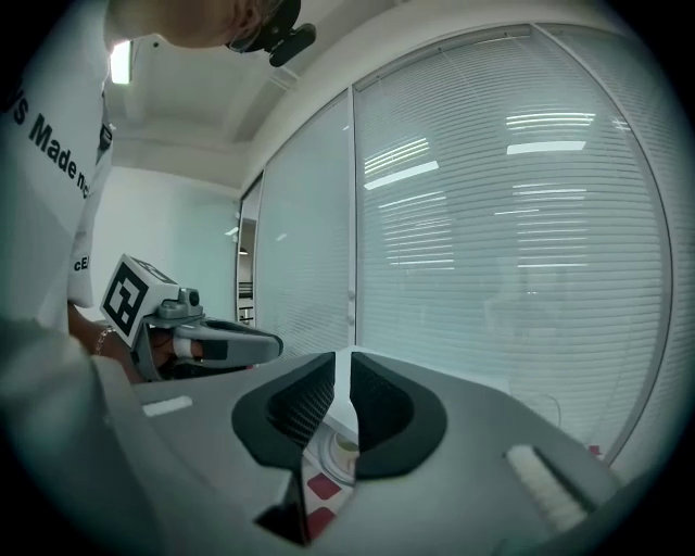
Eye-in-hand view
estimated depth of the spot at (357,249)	24in
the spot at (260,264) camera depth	49in
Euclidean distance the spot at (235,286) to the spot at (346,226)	79in
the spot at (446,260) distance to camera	16in
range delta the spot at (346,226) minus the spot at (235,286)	-51in
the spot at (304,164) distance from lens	34in
